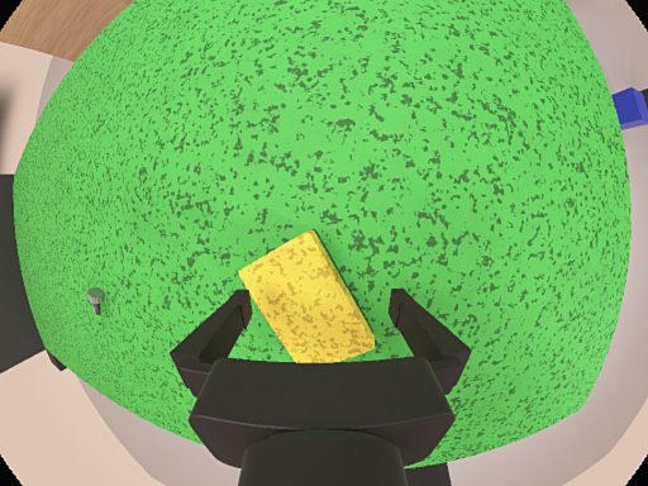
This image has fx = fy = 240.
(1) So is the bolt at column 95, row 298 left of the fingers, or right of them? Answer in a sentence.
Solution: The bolt at column 95, row 298 lies to the gripper's left.
(2) Sideways distance, fingertips to the sponge at column 309, row 301? Roughly is fine. Answer in a sentence.
Solution: The side-to-side move that centers the gripper on the sponge at column 309, row 301 is 8 millimetres to the left.
(3) Between the spot at pixel column 427, row 96 and the spot at pixel column 258, row 9, which lies closer to the gripper fingers? Answer in a sentence.
Solution: Considering the spot at pixel column 427, row 96 and the spot at pixel column 258, row 9, the one nearest the gripper tips turns out to be the spot at pixel column 427, row 96.
(4) how far left-right is the spot at pixel column 528, row 124 relative to the hand
Roughly is fine. Answer in a sentence.
Solution: To line the gripper up with the spot at pixel column 528, row 124, it needs to move 176 millimetres to the right.
(5) how much further forward from the gripper tips to the bolt at column 95, row 298
Roughly is fine. Answer in a sentence.
Solution: The approach-axis offset between the TCP and the bolt at column 95, row 298 is 68 millimetres.
(6) Guess how far the sponge at column 309, row 301 is from the lens. Roughly is fine. Answer in a sentence.
Solution: Along the camera's viewing axis, the sponge at column 309, row 301 is 164 millimetres out.
